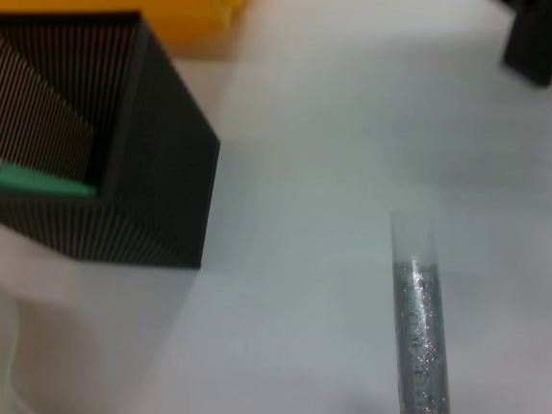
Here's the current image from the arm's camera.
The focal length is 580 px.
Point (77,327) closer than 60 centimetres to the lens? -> Yes.
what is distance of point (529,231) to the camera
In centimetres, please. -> 26.7 centimetres.
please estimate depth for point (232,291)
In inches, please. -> 11.2 inches.
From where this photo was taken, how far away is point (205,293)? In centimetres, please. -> 28.6 centimetres.
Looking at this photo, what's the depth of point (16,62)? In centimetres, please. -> 24.2 centimetres.
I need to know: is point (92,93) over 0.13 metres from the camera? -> Yes.
